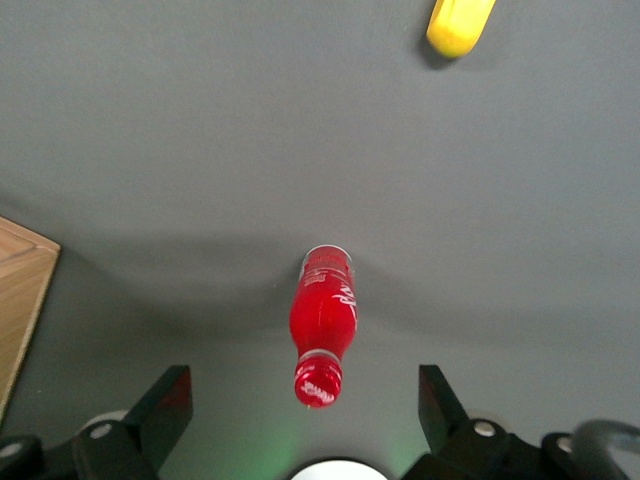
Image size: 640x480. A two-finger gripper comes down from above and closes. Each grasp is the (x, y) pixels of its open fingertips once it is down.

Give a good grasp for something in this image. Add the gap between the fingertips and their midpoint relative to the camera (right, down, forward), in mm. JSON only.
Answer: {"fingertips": [[279, 343], [359, 345]], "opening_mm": 48, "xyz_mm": [-3, 62, 230]}

